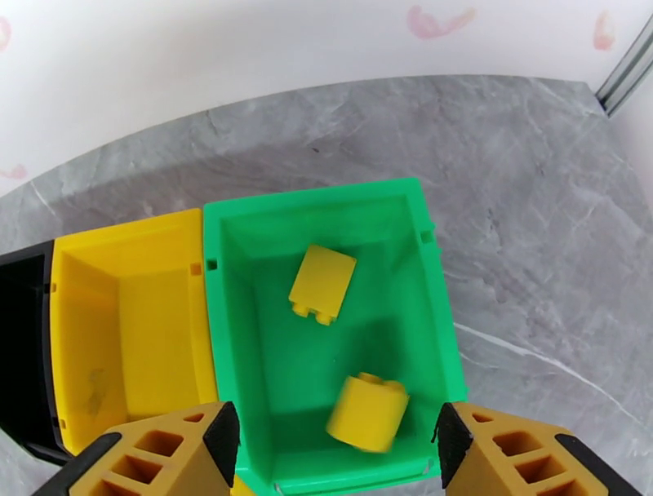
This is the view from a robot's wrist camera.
> In normalised coordinates running from -1 at the left edge to +1 at the right edge, is the yellow plastic bin seen at column 132, row 359's horizontal coordinate positive or negative?
Negative.
> Is the claim 'the yellow plastic bin seen at column 132, row 359 is not on the right side of the photo' correct?
Yes.
